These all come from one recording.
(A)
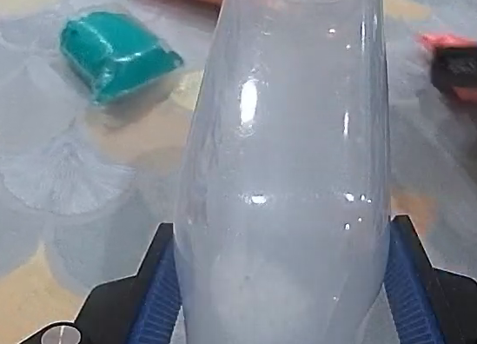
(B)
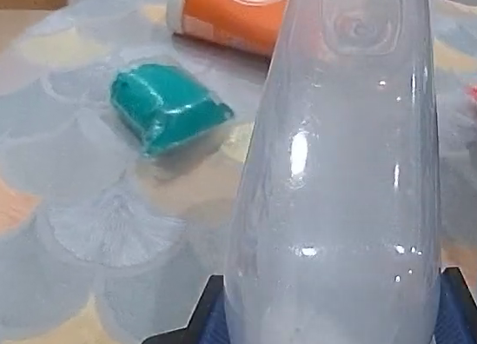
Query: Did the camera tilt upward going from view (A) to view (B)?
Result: yes
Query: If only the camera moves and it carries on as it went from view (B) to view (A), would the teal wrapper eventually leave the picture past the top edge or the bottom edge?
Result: the top edge
